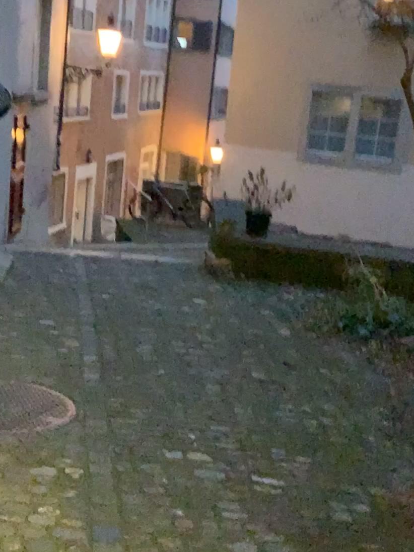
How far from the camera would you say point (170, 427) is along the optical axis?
355 cm

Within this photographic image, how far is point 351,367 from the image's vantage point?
196 inches

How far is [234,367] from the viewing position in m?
4.63

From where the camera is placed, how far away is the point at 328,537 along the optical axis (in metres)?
2.77

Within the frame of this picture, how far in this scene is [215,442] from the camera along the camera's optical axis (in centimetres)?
344

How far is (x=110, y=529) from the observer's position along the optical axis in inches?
103

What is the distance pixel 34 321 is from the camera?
15.5ft

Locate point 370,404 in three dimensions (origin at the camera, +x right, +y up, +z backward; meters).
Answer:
(0.84, -0.66, -4.19)

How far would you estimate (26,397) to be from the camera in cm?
361

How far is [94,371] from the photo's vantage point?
4.24 meters
